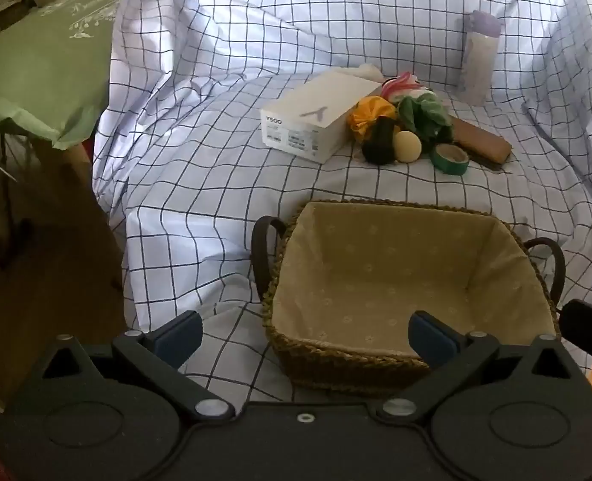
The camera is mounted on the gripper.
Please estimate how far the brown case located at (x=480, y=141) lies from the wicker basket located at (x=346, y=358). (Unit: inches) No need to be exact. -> 14 inches.
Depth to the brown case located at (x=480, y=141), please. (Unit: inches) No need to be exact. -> 14 inches.
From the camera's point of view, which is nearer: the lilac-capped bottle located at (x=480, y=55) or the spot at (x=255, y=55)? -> The lilac-capped bottle located at (x=480, y=55).
